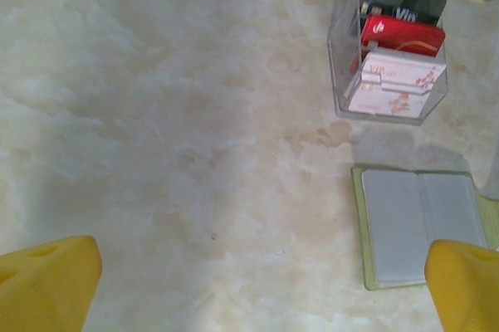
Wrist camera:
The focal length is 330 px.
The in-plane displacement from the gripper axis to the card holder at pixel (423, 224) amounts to 0.15 m right and 0.14 m down.
